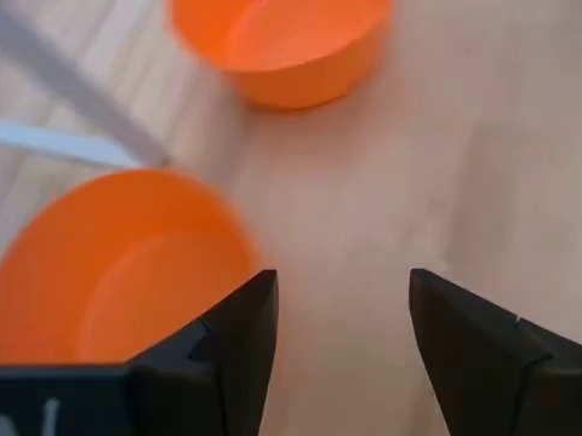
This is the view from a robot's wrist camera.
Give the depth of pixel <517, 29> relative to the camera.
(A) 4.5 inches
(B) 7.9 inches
(B)
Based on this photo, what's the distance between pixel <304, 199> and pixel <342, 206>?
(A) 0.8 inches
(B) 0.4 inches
(A)
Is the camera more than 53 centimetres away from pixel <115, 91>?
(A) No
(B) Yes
(A)
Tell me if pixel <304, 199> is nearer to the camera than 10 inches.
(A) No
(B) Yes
(B)
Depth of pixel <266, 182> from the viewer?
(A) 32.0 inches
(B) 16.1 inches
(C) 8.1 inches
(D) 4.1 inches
(C)
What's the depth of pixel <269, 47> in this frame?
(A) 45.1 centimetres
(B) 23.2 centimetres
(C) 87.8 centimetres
(B)
